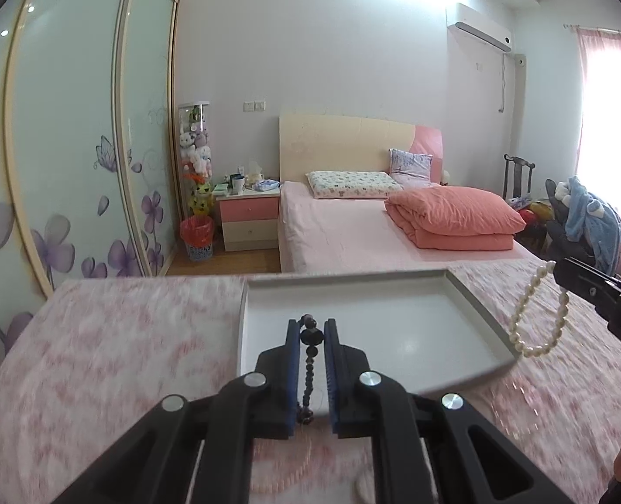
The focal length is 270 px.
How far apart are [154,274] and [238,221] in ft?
2.373

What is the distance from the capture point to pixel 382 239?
1.286 metres

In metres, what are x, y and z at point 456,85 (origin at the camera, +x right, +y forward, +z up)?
(1.408, 1.953, 1.644)

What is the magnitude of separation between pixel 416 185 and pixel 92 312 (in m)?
2.187

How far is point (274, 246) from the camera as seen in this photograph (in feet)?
6.743

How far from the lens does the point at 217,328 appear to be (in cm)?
32.4

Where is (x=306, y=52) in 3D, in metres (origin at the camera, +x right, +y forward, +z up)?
(-0.038, 1.722, 1.616)

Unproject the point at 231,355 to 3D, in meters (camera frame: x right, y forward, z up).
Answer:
(-0.092, 0.284, -0.120)

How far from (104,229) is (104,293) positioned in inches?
36.87

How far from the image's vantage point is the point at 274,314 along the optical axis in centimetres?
35.1

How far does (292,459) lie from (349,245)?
3.557 feet

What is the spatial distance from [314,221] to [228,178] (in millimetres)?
1045

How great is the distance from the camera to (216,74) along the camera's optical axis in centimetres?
169.8

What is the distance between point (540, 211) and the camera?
1.605 meters

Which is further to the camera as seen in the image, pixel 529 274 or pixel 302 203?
pixel 302 203

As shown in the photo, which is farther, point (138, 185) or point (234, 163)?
point (234, 163)

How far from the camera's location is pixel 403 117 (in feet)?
6.798

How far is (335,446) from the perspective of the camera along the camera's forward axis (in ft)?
0.629

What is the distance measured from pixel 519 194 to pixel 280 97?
2412mm

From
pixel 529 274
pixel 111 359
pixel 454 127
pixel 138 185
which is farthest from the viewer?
pixel 454 127

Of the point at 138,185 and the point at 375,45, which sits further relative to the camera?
the point at 375,45

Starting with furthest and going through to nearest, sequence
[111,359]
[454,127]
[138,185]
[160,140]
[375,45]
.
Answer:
[454,127], [375,45], [160,140], [138,185], [111,359]

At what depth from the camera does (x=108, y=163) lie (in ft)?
3.346
